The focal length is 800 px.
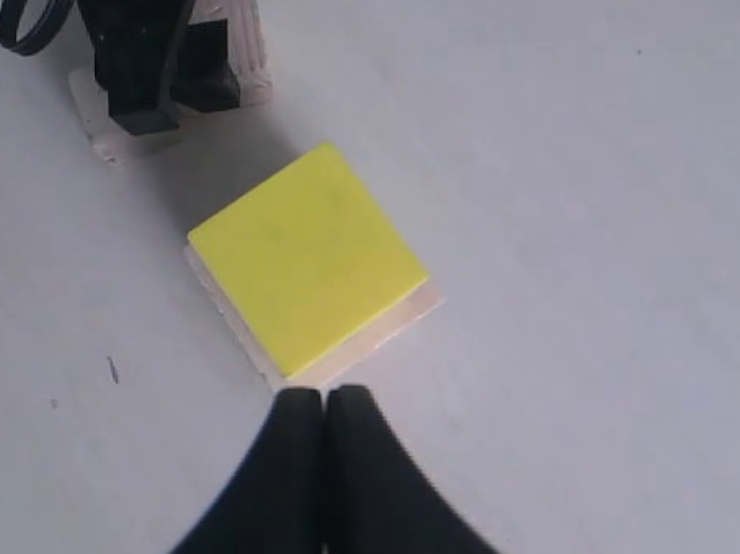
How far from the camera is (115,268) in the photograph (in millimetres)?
409

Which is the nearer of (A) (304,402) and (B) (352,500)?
(B) (352,500)

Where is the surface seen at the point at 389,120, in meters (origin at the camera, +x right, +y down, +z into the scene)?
(0.011, -0.084, 0.428)

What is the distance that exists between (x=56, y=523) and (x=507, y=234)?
26.6 centimetres

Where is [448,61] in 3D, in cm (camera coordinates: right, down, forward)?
(4.3, -11.7, 43.4)

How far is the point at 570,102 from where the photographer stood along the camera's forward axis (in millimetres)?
437

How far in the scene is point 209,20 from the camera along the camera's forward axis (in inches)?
14.84

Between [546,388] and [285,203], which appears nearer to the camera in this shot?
[285,203]

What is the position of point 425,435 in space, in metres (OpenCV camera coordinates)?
(0.027, 0.078, 0.409)

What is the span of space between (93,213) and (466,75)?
0.212 m

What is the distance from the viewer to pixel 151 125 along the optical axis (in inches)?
12.60

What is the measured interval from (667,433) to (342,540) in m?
0.359

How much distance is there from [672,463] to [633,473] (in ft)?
0.065

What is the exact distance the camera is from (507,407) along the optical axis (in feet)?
1.356

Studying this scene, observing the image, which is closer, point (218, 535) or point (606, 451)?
point (218, 535)

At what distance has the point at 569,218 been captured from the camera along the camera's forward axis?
1.404 feet

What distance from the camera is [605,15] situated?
445 mm

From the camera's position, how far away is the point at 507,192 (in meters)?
0.428

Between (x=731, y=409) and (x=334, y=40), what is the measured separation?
277mm

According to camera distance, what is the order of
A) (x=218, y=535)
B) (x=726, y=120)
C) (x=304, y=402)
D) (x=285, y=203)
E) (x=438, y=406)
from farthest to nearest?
(x=726, y=120) → (x=438, y=406) → (x=285, y=203) → (x=304, y=402) → (x=218, y=535)

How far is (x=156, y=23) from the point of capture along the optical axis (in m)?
0.299

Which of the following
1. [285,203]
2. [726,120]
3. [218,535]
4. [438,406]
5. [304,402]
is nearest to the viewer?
[218,535]

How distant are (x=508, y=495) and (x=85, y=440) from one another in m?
0.209
